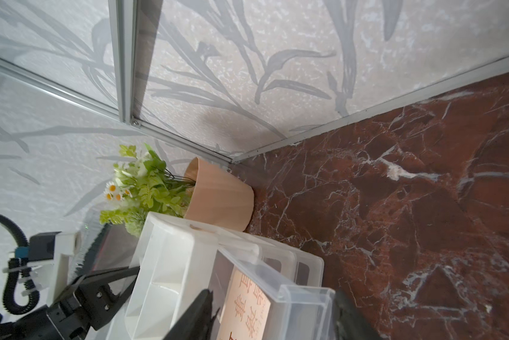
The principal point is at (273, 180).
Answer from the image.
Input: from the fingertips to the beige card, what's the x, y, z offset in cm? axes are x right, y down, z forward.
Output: (-2.9, 9.3, 16.0)
